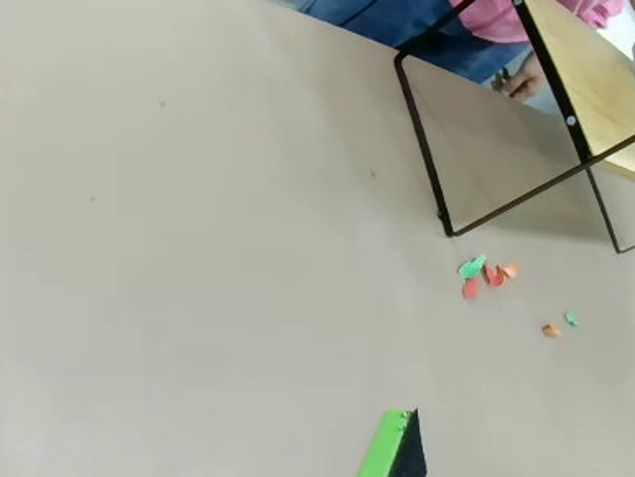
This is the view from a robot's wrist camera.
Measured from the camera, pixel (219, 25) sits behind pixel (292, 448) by 14.0 centimeters.
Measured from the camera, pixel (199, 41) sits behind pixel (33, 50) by 12.8 centimeters.
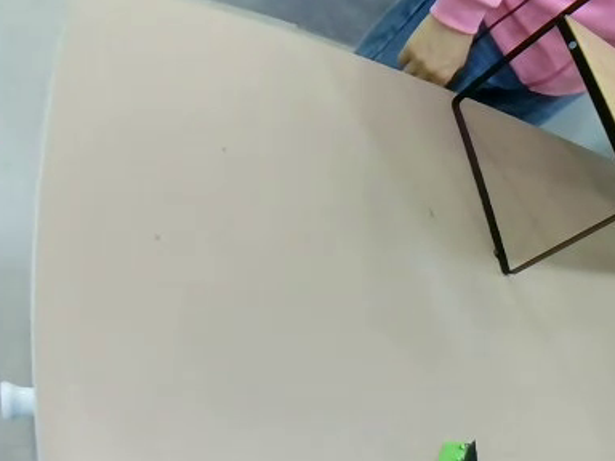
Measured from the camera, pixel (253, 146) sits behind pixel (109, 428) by 19.0 centimeters.
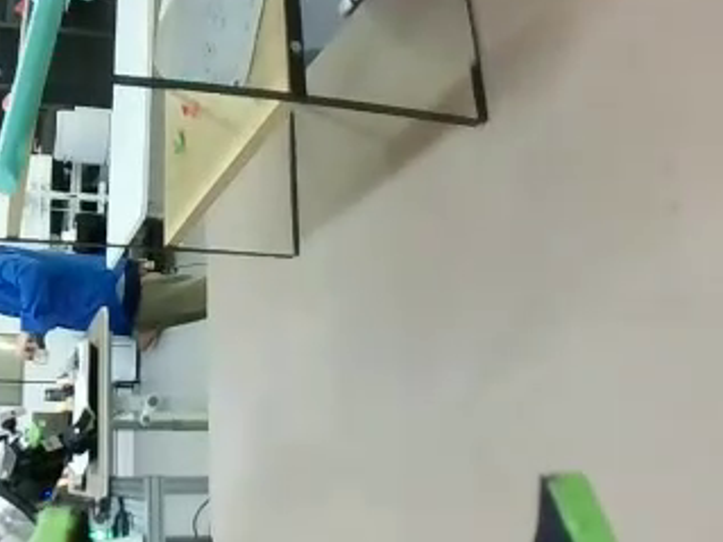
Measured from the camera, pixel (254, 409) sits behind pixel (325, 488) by 22.2 centimeters.
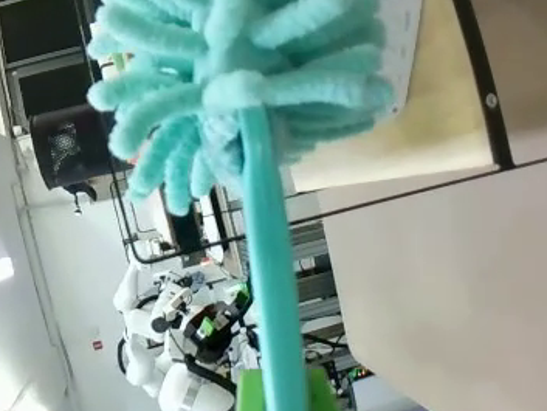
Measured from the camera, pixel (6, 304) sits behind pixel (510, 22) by 381.8 centimeters.
